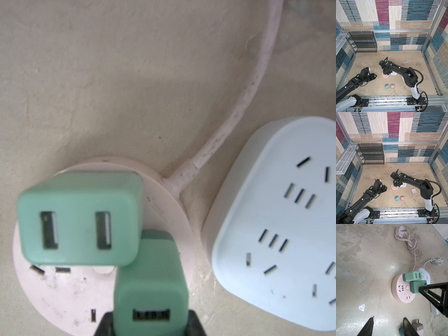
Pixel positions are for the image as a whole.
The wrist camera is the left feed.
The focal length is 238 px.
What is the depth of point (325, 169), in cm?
11.6
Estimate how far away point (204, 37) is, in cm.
13.1
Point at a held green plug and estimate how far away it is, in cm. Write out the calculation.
Pixel: (149, 315)
Opposite edges: (114, 306), (188, 308)
Size in pixels = sqrt((188 - 114)^2 + (308 - 306)^2) = 74 px
Physical size: about 2.4 cm
Distance from the camera = focal length * physical size / size in pixels = 238 * 2.4 / 74 = 7.7 cm
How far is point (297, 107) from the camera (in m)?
0.14
